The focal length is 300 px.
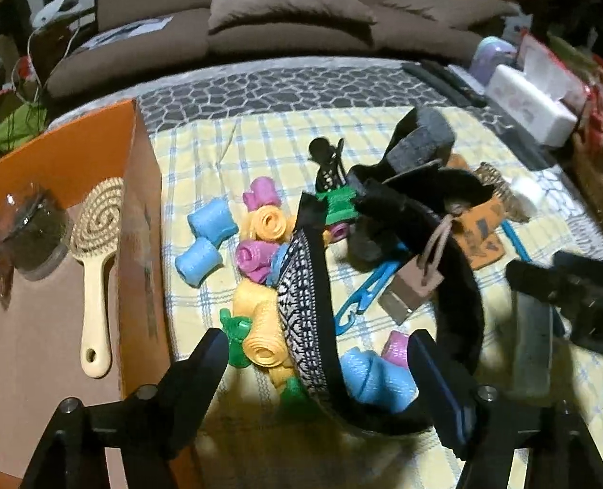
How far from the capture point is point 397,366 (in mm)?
161

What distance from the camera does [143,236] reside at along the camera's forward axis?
179 millimetres

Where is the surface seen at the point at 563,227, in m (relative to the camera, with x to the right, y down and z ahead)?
(0.336, -0.026, 0.268)

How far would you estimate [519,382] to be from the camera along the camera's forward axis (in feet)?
0.50

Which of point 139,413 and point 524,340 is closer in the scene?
point 139,413

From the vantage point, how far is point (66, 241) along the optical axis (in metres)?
0.22

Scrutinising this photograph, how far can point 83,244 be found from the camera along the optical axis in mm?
206

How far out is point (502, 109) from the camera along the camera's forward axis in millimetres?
403

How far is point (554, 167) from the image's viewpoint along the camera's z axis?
34.6 centimetres

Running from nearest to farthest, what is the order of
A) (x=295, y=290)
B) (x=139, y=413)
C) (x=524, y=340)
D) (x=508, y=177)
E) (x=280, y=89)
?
(x=139, y=413) → (x=295, y=290) → (x=524, y=340) → (x=508, y=177) → (x=280, y=89)

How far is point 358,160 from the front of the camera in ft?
0.99

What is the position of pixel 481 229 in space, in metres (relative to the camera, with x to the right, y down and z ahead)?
(0.150, -0.014, 0.215)

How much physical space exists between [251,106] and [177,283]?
266 millimetres

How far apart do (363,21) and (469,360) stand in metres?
1.00

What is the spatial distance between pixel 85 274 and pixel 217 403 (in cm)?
14.5

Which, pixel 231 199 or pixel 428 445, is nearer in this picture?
pixel 428 445

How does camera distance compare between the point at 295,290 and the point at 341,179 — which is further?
the point at 341,179

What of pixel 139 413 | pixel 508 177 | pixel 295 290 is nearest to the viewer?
pixel 139 413

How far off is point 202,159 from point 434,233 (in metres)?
0.24

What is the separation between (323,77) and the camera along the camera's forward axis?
1.417ft

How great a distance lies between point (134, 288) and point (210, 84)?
390 millimetres

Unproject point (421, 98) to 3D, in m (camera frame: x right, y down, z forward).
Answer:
(0.194, -0.242, 0.415)
